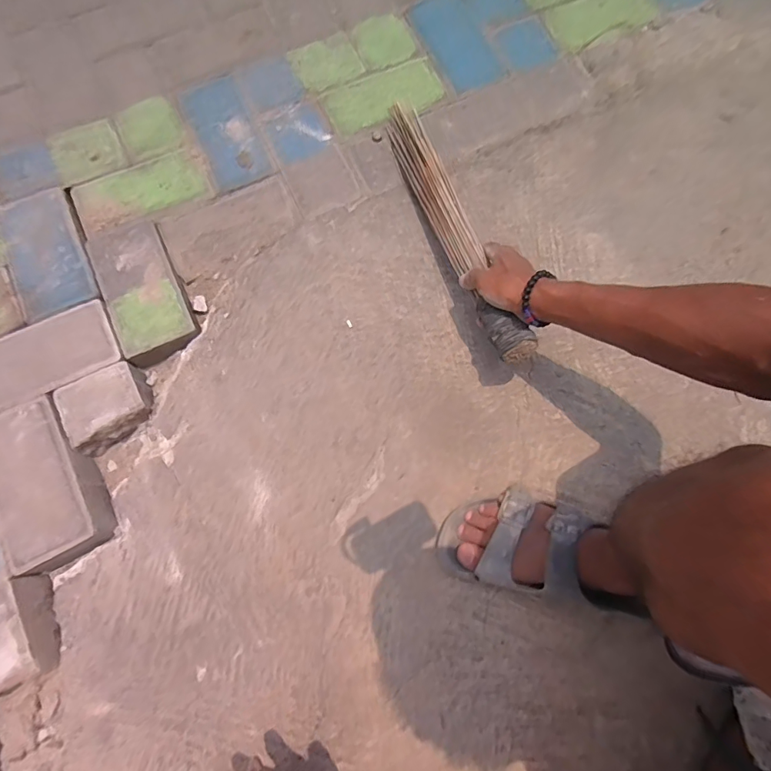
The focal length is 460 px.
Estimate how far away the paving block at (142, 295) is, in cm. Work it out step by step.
Edges: (116, 228), (166, 359)
Real size ≈ 20.6 cm
Size in the image = √((166 − 116)² + (359 − 228)²) = 140 px
Depth = focal length × real size / size in the image = 460 × 20.6 / 140 = 67.7 cm
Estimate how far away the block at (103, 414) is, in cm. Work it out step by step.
Edges: (63, 428), (150, 388)
Real size ≈ 13.2 cm
Size in the image = √((150 − 63)² + (428 − 388)²) = 96 px
Depth = focal length × real size / size in the image = 460 × 13.2 / 96 = 63.2 cm
